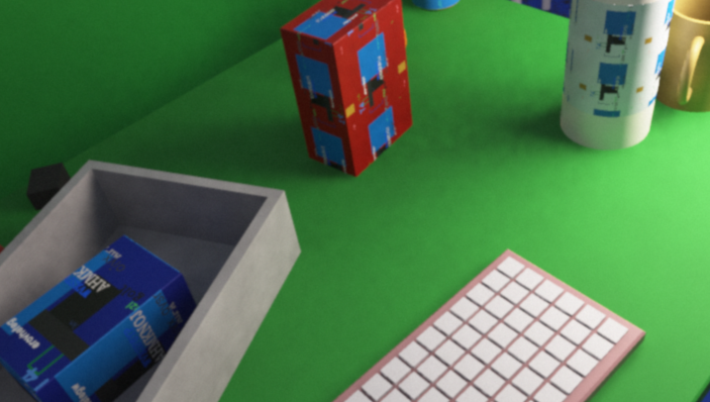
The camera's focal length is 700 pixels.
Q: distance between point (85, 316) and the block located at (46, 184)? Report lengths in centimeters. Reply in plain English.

The segment joining point (85, 316) and the block located at (46, 184) has a length of 24.9 centimeters.

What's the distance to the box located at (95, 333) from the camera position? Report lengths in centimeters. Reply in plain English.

In camera coordinates, the box located at (95, 333) has a depth of 50.9 centimeters.

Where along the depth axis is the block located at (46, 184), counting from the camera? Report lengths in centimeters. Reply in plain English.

The picture puts the block located at (46, 184) at a depth of 71.9 centimeters.

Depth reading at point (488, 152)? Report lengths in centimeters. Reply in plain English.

Measured from the camera, point (488, 152) is 70.0 centimeters away.

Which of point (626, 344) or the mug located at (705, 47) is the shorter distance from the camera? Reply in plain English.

In this photo, of point (626, 344) and the mug located at (705, 47), the one closer to the camera is point (626, 344).

